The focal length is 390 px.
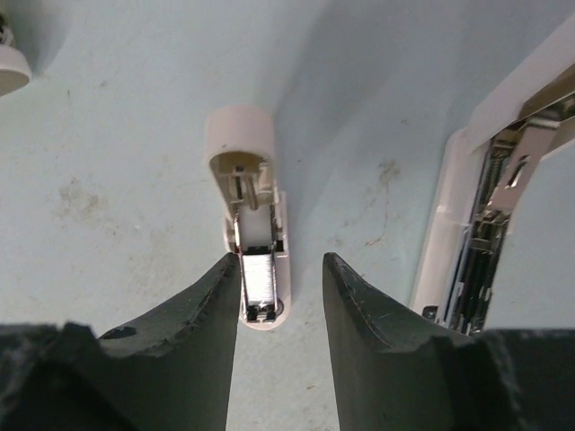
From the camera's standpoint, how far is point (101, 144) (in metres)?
0.18

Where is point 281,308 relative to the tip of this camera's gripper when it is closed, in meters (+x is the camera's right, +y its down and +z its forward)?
(0.000, 0.027, 0.038)

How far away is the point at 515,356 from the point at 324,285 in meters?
0.11

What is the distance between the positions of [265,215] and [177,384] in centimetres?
10.0

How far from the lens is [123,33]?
17.3 cm

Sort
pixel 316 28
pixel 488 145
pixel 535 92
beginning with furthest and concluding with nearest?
pixel 316 28, pixel 488 145, pixel 535 92

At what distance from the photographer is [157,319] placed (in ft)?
0.28

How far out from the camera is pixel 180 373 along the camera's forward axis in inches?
2.55

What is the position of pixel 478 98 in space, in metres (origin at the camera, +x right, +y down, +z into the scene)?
(0.088, -0.054, 0.178)

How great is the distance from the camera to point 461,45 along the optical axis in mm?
175

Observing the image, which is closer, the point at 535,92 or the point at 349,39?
the point at 535,92

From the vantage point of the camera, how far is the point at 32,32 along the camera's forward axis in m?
0.17

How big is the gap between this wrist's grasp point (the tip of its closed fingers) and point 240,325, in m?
0.06

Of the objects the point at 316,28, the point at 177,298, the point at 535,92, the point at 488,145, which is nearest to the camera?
the point at 177,298

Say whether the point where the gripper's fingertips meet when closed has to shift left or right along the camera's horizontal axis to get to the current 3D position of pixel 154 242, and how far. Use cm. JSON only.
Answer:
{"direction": "left", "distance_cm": 6.2}

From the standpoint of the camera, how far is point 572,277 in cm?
18.9

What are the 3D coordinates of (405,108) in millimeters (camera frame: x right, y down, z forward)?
(54, -49, 178)

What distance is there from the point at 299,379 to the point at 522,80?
162mm

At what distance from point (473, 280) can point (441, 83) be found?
8.9 cm

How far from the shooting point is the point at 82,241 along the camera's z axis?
0.19 metres

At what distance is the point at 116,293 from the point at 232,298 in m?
0.10

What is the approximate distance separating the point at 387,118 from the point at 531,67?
64mm

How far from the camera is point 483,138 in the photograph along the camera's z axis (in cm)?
14.6

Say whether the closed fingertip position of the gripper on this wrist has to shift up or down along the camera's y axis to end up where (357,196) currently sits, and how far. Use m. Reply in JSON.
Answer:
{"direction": "up", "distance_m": 0.027}

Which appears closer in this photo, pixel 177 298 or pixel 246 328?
pixel 177 298

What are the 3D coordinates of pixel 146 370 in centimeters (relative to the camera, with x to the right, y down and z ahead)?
(-1.8, 2.0, 5.0)

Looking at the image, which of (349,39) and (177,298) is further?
(349,39)
